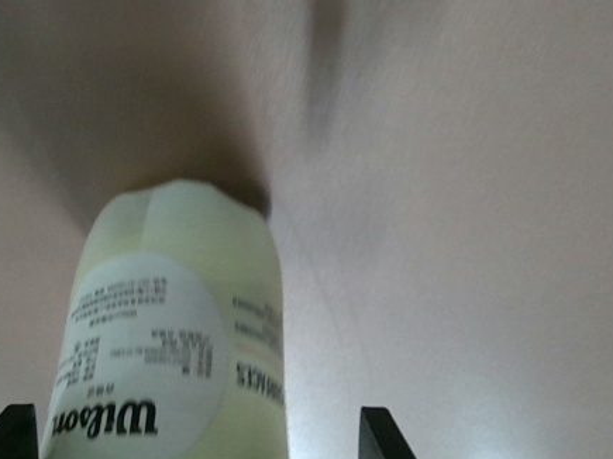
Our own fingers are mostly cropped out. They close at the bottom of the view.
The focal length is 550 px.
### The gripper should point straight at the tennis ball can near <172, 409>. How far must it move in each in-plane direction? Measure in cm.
0.5 cm to the left and 2.1 cm up.

